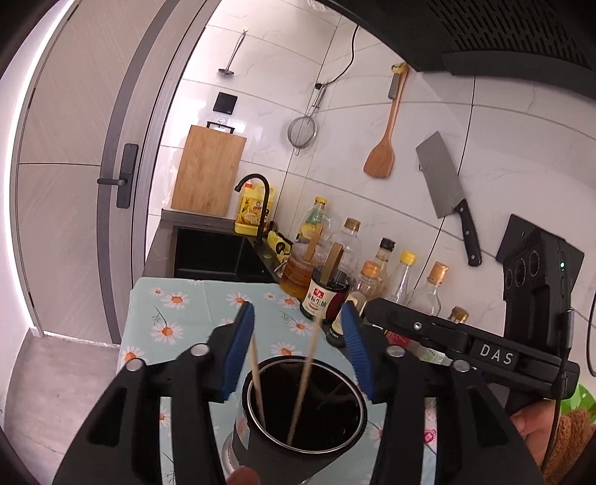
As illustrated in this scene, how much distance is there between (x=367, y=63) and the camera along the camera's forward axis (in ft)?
1.99

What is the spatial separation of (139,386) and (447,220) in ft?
1.64

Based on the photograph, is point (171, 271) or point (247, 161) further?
point (247, 161)

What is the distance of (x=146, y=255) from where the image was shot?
90.8cm

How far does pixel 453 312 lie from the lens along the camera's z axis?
320 mm

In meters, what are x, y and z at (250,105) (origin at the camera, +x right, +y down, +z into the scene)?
(-0.211, -0.622, 0.835)

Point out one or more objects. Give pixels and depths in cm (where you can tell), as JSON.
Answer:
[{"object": "daisy cloth", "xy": [179, 317], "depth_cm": 40.1}, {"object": "black holder", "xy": [298, 440]}]

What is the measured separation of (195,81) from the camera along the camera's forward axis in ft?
2.25

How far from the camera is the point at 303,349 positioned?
438mm

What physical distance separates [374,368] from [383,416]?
1.156 feet

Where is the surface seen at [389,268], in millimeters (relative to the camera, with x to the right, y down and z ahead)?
(203, 43, 497)

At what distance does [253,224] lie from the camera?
3.252 feet

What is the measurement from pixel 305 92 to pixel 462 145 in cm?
81.5

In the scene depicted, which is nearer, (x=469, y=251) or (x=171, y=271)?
(x=469, y=251)

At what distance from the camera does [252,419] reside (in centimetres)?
12.7

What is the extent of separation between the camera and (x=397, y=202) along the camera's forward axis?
509 mm

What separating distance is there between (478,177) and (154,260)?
81.3 centimetres

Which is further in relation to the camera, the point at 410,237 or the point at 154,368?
the point at 410,237
